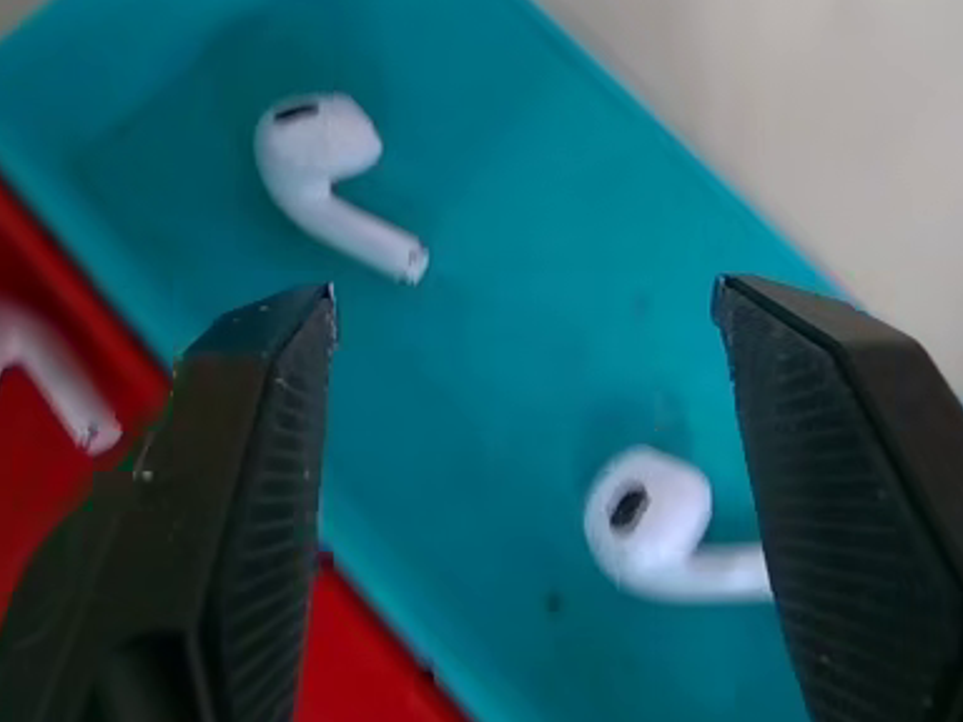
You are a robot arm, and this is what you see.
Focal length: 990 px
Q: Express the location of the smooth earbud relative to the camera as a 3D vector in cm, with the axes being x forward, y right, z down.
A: [12.5, 2.2, 3.5]
